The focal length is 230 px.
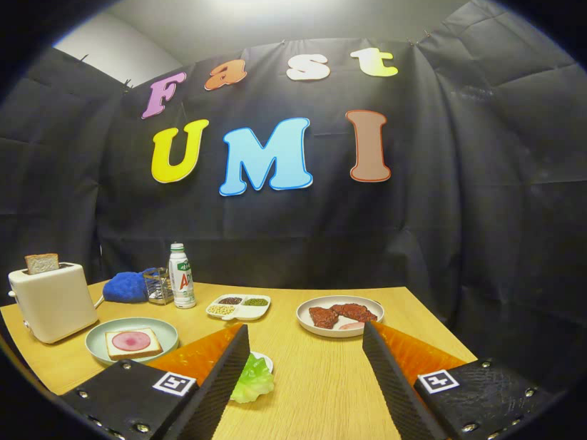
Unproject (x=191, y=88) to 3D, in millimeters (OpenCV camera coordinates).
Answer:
(-419, -616, 733)

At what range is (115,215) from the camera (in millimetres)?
806

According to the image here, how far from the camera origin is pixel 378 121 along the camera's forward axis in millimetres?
541

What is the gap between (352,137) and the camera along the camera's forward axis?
0.572 metres

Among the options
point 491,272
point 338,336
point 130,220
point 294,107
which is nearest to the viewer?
point 338,336

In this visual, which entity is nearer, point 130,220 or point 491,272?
point 491,272

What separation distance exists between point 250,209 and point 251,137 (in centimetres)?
25.0

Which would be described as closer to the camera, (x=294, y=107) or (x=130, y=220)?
(x=294, y=107)

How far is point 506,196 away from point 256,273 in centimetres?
77.5

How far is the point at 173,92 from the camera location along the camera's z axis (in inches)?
30.21

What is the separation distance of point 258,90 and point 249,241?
0.545 meters

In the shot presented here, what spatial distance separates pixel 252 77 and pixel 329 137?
37.5 centimetres

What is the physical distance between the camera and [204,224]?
0.691 metres

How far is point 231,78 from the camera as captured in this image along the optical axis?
26.28 inches

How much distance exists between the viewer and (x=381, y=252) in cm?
59.0

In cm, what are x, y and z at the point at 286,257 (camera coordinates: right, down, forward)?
(-2.0, 11.9, 63.6)

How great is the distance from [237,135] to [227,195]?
0.217m

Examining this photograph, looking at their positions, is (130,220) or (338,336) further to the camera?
(130,220)

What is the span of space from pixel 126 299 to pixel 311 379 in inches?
19.36

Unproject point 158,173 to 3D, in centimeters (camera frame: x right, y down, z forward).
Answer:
(-49.8, -20.2, 74.6)

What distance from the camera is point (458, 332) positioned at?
1.573ft

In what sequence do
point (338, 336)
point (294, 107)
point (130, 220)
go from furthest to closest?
1. point (130, 220)
2. point (294, 107)
3. point (338, 336)

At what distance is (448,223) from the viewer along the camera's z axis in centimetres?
53.0
